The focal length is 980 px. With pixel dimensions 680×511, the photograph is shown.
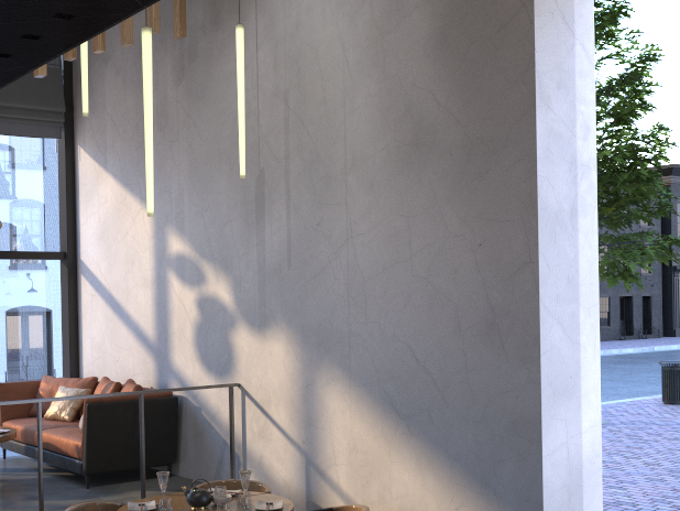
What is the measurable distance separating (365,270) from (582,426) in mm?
1736

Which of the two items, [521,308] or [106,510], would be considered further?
[106,510]

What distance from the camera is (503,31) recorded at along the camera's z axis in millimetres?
5411

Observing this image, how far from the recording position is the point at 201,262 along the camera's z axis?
7998 mm

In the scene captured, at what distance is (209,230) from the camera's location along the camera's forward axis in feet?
25.9

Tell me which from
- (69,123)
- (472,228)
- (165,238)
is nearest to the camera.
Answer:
(472,228)

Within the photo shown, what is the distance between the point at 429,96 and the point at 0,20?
5.07 meters

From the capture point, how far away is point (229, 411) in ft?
24.6

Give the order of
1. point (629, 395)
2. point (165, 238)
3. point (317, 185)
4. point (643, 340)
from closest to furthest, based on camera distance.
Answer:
point (317, 185) < point (165, 238) < point (629, 395) < point (643, 340)

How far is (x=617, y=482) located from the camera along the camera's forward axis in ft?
35.1

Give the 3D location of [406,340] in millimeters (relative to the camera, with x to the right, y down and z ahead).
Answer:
(409, 526, 5998)

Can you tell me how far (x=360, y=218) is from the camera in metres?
6.37

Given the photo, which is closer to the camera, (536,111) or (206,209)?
(536,111)

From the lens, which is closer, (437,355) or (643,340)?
(437,355)

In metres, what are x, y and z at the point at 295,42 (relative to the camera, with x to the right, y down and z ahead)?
(-0.32, -1.50, 6.97)

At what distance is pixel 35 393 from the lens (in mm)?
9551

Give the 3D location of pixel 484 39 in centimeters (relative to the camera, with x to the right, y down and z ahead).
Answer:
(80, -120, 552)

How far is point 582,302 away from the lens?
539cm

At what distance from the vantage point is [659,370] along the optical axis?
27.6 m

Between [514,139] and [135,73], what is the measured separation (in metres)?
4.71

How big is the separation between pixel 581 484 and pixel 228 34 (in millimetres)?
4387

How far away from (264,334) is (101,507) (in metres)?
1.75

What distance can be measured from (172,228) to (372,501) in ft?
10.8
